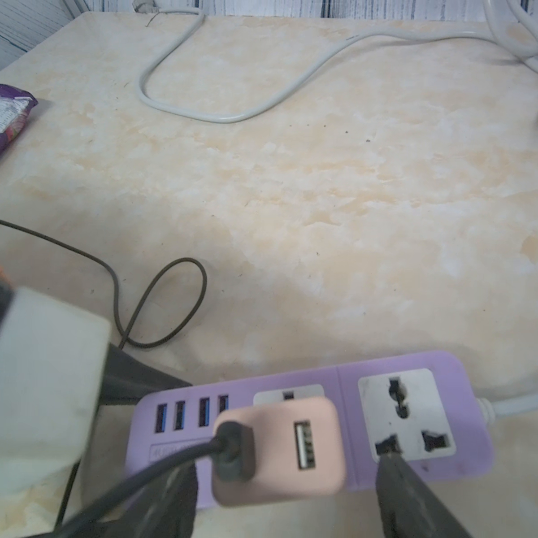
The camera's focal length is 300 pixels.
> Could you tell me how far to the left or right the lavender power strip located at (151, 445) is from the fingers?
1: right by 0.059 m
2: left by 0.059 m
2: left by 0.059 m
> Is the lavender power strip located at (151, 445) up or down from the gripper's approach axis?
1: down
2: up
1: down
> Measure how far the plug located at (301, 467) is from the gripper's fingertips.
0.011 m.
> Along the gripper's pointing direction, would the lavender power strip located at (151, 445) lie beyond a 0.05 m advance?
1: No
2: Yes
1: No
